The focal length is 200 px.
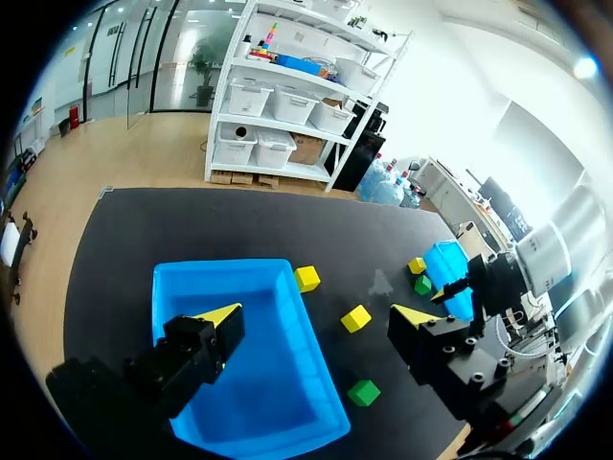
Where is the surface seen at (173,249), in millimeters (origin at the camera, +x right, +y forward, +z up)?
(-222, 259, -25)

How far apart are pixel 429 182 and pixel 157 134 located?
3963 millimetres

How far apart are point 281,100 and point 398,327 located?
1.433 meters

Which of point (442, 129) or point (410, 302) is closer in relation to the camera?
point (410, 302)

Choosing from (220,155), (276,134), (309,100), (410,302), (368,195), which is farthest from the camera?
(368,195)

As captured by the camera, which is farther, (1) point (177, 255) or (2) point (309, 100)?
(2) point (309, 100)

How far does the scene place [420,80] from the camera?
1.796 meters

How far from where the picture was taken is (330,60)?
3.990 feet

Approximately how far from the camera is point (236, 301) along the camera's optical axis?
0.836 ft

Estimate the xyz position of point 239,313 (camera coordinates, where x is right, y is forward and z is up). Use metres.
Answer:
(-0.042, 0.100, -0.044)

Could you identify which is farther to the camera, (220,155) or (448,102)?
(448,102)

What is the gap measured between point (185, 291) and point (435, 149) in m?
3.544

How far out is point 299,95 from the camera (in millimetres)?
1174

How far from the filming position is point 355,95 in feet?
3.979

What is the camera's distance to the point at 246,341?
224 millimetres

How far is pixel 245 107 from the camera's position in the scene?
1080 millimetres

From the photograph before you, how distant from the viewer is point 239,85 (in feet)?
3.083

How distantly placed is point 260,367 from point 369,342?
0.586 feet

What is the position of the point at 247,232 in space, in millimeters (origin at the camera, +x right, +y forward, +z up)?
(-120, 342, 3)

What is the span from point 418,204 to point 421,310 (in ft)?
5.684

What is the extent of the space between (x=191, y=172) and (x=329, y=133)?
117.5 centimetres

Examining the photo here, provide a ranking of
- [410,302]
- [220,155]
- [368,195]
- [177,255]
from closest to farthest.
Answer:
1. [177,255]
2. [410,302]
3. [220,155]
4. [368,195]

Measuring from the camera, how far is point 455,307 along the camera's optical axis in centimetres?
38.9
